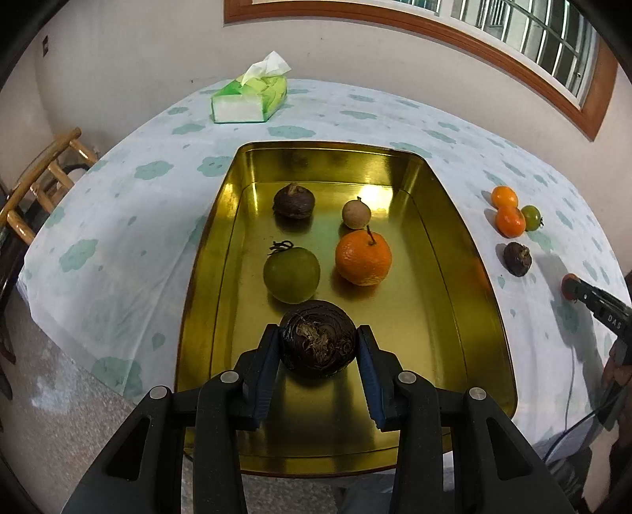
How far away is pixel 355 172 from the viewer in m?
0.226

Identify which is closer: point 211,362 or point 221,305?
point 211,362

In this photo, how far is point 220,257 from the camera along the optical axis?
161mm

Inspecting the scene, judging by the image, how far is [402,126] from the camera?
0.363 m

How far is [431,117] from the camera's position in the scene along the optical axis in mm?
431

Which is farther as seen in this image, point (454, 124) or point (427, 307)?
point (454, 124)

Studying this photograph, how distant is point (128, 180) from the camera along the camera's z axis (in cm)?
24.0

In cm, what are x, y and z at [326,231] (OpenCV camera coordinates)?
(0.7, -3.1, 20.3)

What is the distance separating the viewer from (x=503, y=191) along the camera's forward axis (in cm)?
23.8

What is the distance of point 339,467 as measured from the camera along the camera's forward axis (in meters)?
0.106

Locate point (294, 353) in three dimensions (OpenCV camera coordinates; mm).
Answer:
(-11, 40, 109)

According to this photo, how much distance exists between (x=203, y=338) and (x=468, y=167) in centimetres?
41.0

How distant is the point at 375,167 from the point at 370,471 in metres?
0.237

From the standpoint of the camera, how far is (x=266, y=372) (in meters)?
0.084

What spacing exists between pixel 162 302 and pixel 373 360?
15.5 centimetres

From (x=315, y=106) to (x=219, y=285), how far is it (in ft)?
1.280

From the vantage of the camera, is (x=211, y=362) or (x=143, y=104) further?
(x=143, y=104)
